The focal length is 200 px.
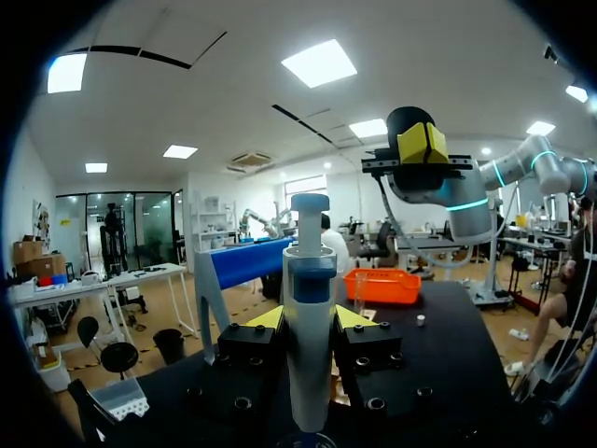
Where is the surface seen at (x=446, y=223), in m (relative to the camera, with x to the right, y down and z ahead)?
(3.339, -0.238, 3.937)

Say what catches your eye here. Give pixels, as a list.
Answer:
- pipette [310,372]

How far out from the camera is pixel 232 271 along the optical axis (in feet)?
1.10

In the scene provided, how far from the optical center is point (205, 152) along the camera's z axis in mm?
3397

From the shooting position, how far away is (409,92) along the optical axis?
1823 mm

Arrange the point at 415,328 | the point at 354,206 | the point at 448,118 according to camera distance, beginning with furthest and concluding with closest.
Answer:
the point at 354,206 > the point at 448,118 > the point at 415,328

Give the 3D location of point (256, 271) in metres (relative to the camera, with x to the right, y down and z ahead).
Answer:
(-0.102, 0.076, 0.383)

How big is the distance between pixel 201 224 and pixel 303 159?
292.9 cm

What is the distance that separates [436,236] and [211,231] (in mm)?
4652

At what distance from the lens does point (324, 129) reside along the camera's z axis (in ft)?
10.04

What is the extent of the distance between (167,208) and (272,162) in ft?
11.36

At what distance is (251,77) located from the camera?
1562mm

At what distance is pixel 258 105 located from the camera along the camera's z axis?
2.15m

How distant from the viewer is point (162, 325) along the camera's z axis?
1.69 metres

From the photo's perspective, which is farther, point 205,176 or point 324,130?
point 205,176

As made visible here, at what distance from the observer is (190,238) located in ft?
14.04

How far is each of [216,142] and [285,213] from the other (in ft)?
6.37

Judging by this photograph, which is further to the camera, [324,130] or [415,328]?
[324,130]
